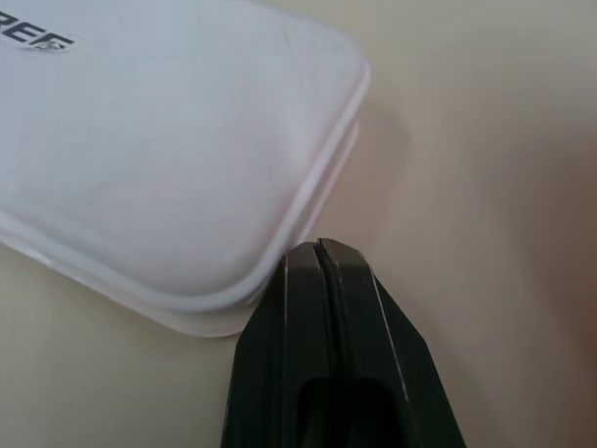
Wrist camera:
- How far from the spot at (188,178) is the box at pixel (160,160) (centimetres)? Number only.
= 0.8
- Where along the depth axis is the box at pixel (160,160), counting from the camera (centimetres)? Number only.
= 9.1
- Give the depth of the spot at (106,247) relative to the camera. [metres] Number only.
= 0.080
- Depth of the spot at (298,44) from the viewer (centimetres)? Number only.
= 11.6
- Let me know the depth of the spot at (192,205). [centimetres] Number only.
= 8.6
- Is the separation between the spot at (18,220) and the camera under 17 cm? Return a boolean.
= true
